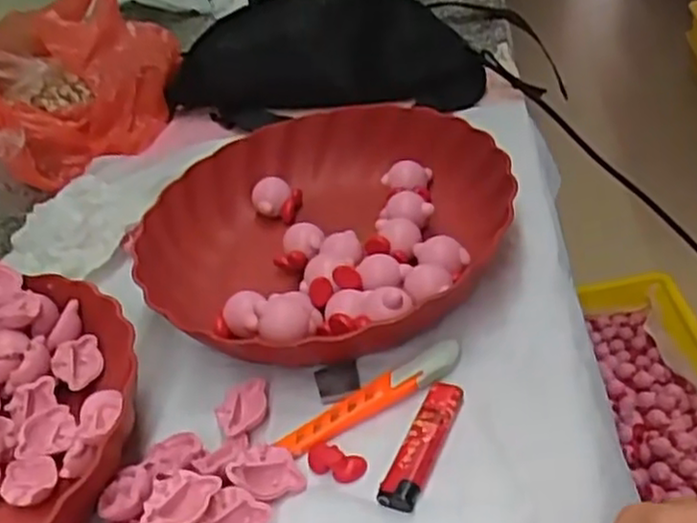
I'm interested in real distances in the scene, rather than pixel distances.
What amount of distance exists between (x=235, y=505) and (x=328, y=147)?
290mm

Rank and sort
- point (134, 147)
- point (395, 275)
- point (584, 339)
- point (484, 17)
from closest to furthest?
point (584, 339)
point (395, 275)
point (134, 147)
point (484, 17)

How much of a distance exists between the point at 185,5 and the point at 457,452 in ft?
2.413

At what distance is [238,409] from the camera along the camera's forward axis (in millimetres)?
416

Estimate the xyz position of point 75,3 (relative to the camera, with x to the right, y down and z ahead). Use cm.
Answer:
(-26.9, -25.4, 75.8)

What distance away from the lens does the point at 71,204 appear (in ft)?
1.970

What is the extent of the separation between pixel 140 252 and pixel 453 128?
0.756 ft

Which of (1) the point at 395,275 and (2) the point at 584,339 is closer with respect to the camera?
(2) the point at 584,339

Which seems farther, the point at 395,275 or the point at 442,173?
the point at 442,173

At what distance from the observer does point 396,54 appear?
0.652m

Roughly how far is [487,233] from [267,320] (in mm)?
169

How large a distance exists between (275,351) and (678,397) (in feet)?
3.044

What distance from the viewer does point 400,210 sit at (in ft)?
1.628

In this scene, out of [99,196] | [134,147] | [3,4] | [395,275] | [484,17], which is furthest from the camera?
[3,4]

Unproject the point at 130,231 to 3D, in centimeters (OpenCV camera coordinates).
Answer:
(-15.8, -2.2, 55.0)

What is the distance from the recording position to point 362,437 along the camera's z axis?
15.32 inches

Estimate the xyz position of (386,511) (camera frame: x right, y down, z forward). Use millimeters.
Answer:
(18, 120, 349)

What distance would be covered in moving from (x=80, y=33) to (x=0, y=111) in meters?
0.132

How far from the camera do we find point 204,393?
43.7 centimetres

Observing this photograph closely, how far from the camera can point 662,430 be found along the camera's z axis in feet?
3.502

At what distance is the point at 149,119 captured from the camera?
698 millimetres

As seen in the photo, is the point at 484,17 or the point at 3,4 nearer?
the point at 484,17

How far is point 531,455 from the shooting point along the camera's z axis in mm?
360
